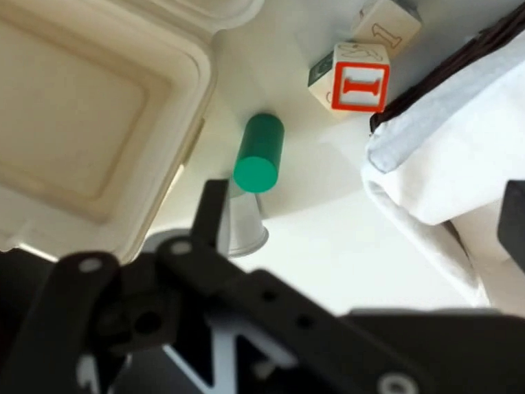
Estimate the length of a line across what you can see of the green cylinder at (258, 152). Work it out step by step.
Actual size ≈ 2.7 cm
Opposite edges: (239, 149), (280, 157)
Apparent size = sqrt((280 - 239)^2 + (157 - 149)^2) = 42 px
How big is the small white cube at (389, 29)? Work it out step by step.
Actual size ≈ 3.6 cm
Opposite edges: (360, 8), (409, 43)
Apparent size = sqrt((409 - 360)^2 + (43 - 8)^2) = 60 px
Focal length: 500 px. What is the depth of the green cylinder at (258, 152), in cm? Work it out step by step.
Distance = focal length * actual size / apparent size = 500 * 2.7 / 42 = 32.1 cm
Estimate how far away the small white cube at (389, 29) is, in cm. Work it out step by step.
Distance = focal length * actual size / apparent size = 500 * 3.6 / 60 = 30.0 cm
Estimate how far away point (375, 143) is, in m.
0.272
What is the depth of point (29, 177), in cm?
29.2
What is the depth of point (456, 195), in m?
0.260
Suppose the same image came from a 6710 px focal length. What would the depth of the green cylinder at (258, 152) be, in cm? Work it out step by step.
Distance = focal length * actual size / apparent size = 6710 * 2.7 / 42 = 431.4 cm
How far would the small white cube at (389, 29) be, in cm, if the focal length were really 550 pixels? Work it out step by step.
Distance = focal length * actual size / apparent size = 550 * 3.6 / 60 = 33.0 cm
